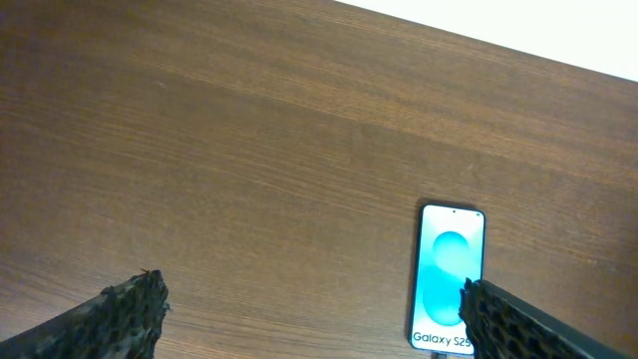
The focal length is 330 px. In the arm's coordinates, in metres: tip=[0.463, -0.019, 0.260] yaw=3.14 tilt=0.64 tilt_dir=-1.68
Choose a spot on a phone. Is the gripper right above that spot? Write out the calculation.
Phone: at (451, 245)
Going straight down, the gripper lands at: (299, 254)
Gap right in the picture ≈ 0.172 m
Gap up in the picture ≈ 0.010 m
Picture right, in the arm's axes = (cos(yaw), sin(yaw)) = (cos(3.14), sin(3.14)) = (-1.000, 0.002)
Picture up, in the arm's axes = (-sin(yaw), cos(yaw)) = (-0.002, -1.000)
Move = gap right × picture right + gap up × picture up = 0.172 × (-1.000, 0.002) + 0.010 × (-0.002, -1.000) = (-0.172, -0.010) m
Goal = tip + move = (0.463, -0.019) + (-0.172, -0.010) = (0.291, -0.029) m
Length of the move = √((-0.172)² + (-0.010)²) = 0.172 m
Lined up (within 0.02 m)? 0.172 ≥ 0.02, so no
